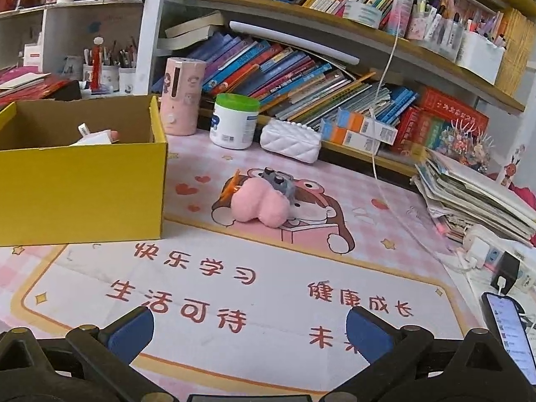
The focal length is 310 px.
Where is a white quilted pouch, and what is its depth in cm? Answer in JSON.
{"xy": [290, 139], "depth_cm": 60.3}
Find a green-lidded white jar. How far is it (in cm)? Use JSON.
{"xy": [234, 113], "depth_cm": 56.9}
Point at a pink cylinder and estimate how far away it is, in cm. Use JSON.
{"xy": [184, 75], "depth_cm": 54.9}
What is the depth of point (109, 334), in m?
0.093
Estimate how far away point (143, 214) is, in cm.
32.2
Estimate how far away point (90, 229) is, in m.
0.309
